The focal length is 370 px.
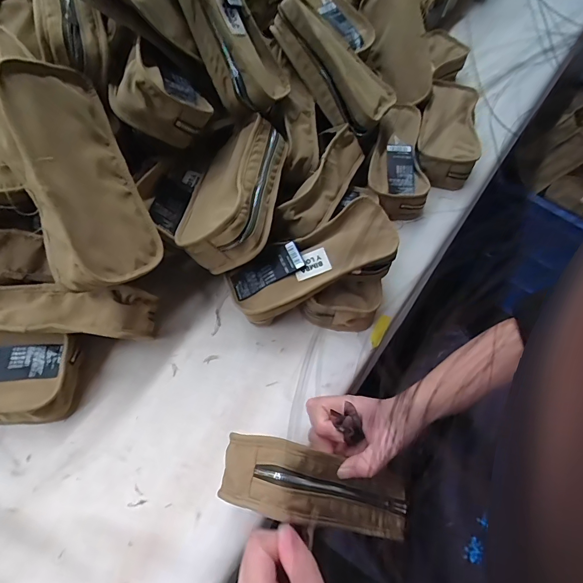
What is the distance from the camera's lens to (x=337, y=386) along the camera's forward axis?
1.345 feet

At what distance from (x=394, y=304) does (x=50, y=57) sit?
43.4 centimetres

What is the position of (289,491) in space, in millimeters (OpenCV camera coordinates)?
(-1, 146, 272)

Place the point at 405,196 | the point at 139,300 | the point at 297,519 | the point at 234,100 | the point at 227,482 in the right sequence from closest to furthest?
the point at 297,519 < the point at 227,482 < the point at 139,300 < the point at 234,100 < the point at 405,196

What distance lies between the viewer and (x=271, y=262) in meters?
0.41

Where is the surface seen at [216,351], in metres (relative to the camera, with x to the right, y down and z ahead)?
(-0.086, 0.069, 0.427)

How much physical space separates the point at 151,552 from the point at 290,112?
497 millimetres

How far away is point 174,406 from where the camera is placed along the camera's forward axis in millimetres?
398

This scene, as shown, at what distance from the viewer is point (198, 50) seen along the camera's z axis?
1.341 ft

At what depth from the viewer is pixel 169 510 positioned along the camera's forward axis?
1.151 feet

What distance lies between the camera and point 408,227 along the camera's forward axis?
52.7 centimetres

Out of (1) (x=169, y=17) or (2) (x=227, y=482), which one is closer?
(2) (x=227, y=482)

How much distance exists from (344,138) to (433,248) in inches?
7.79

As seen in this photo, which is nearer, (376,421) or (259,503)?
(259,503)

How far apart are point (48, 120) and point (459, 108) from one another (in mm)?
560

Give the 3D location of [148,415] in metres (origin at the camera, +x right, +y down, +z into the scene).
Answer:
(-0.150, 0.131, 0.392)

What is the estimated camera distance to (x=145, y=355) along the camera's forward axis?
1.373 feet

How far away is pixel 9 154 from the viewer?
31.1 centimetres

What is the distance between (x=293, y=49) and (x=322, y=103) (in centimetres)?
7.4

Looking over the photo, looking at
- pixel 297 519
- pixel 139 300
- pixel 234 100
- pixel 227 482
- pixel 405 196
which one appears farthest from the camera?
pixel 405 196

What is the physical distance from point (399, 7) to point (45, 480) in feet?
2.52

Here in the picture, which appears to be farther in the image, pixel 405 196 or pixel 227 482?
pixel 405 196

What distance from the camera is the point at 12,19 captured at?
461mm
